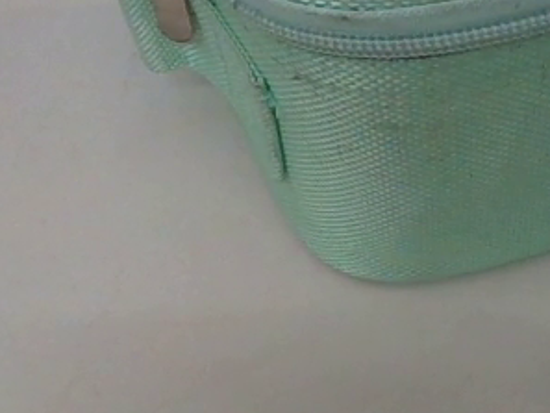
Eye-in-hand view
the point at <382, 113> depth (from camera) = 0.141 m.
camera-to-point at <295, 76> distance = 0.144 m.
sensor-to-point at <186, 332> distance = 0.188 m.
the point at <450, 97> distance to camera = 0.135 m.
